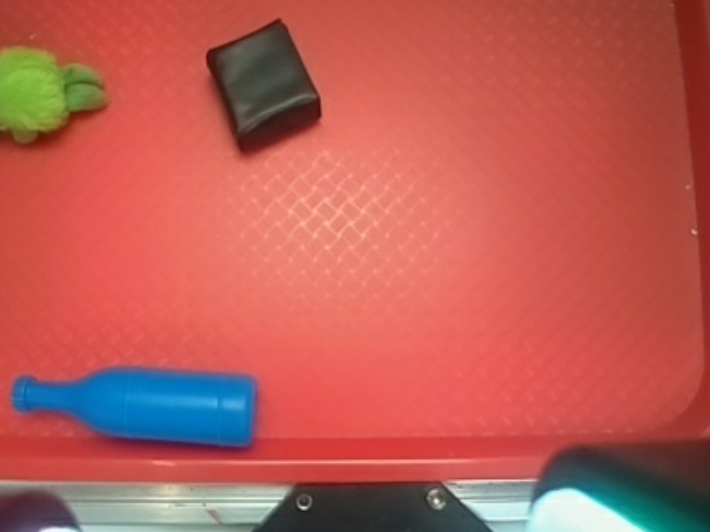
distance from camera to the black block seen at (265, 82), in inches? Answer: 10.7 in
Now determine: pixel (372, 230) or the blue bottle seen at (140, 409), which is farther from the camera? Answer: Pixel (372, 230)
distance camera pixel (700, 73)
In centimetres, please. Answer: 31.1 cm
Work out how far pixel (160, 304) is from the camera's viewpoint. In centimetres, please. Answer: 27.7 cm
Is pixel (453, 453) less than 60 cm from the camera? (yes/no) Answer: Yes
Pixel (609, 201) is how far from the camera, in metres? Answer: 0.301 m
